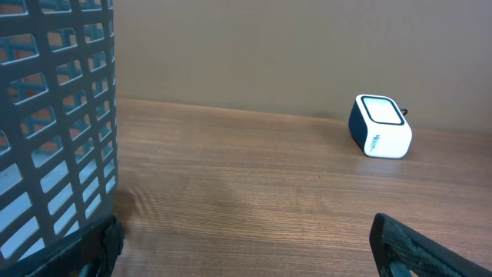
Prompt: How far are the fingers' ends from the grey basket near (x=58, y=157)? Measure in metres.
Response: The grey basket sits 0.164 meters from the gripper's fingertips.

